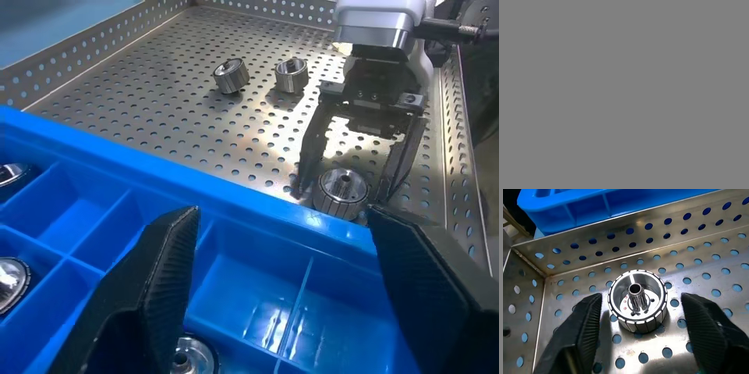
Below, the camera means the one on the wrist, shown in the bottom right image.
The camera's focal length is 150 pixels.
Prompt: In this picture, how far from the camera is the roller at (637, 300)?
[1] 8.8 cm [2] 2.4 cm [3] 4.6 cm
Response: [1] 8.8 cm

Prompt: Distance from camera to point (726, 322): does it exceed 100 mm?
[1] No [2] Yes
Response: [1] No

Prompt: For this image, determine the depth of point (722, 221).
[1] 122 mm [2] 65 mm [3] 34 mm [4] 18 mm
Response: [1] 122 mm

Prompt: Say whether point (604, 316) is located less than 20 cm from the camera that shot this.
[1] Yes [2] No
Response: [1] Yes

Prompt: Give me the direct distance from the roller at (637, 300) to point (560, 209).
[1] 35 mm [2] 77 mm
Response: [2] 77 mm

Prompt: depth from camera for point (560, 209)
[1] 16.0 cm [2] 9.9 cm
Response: [2] 9.9 cm

